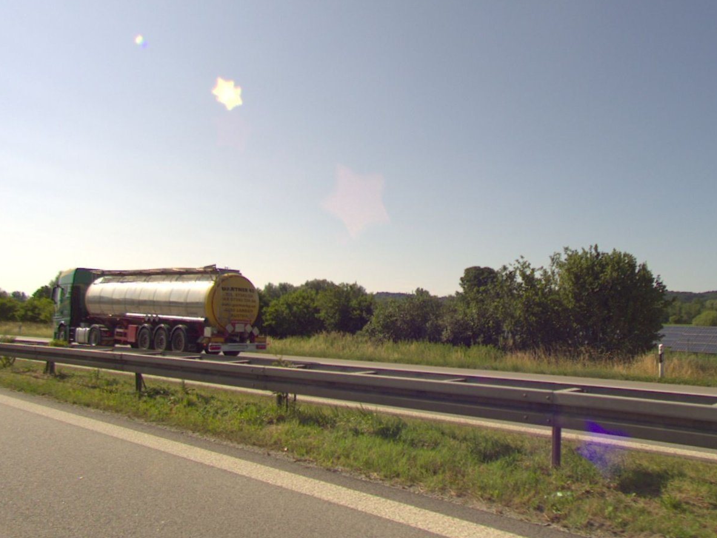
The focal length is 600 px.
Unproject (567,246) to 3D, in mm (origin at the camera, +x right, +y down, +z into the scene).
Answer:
(10139, -1046, 28675)

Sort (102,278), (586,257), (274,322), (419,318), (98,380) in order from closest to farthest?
(98,380), (274,322), (586,257), (102,278), (419,318)

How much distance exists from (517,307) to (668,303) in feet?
22.3

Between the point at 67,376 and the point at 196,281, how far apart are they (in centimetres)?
1055

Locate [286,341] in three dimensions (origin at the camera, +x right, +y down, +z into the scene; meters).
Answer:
(-2.47, 2.47, 21.26)

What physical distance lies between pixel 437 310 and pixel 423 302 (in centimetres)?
89

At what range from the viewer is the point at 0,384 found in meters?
12.8

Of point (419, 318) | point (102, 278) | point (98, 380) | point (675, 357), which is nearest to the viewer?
point (98, 380)

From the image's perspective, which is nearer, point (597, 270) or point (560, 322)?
point (597, 270)

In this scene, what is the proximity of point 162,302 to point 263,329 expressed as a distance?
5.83 metres

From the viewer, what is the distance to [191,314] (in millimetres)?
22751

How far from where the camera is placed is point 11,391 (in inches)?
463

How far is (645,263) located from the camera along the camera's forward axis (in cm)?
2629

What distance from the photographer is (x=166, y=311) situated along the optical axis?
24.3 meters

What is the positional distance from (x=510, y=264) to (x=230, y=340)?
571 inches

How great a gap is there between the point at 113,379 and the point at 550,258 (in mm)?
21262

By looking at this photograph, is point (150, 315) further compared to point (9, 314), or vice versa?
point (9, 314)

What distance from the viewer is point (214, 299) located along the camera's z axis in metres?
21.3

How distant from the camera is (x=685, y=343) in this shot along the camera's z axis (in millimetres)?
33783

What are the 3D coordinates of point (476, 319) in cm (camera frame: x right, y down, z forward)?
(618, 256, 3100)

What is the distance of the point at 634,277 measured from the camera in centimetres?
2540

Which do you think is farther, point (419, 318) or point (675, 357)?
point (419, 318)

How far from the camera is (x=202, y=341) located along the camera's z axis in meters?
21.7
